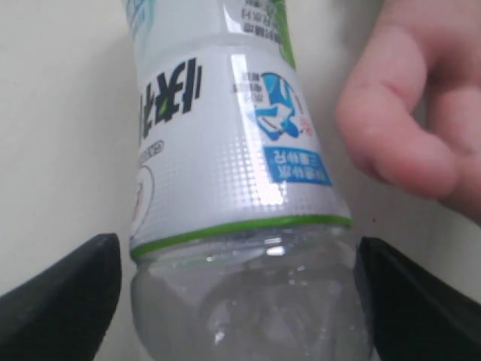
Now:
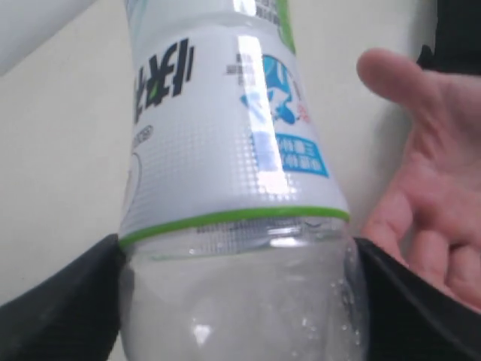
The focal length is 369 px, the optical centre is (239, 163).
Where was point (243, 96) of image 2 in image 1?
moved
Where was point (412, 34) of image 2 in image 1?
out of view
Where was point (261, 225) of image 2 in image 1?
moved
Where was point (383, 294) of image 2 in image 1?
on the gripper
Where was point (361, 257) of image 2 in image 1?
on the gripper
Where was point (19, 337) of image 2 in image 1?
on the gripper
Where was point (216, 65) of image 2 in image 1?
moved
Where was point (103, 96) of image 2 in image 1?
out of view
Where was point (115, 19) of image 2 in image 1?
out of view
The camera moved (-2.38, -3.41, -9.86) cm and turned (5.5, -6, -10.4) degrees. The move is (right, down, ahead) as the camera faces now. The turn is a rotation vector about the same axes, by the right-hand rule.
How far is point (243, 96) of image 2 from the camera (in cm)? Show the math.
Same point in image 1: it moved, so can't triangulate
Depth by eye ≈ 9.2 cm
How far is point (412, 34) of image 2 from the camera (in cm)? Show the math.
Same point in image 1: out of view, so can't triangulate
Depth by eye ≈ 34.6 cm
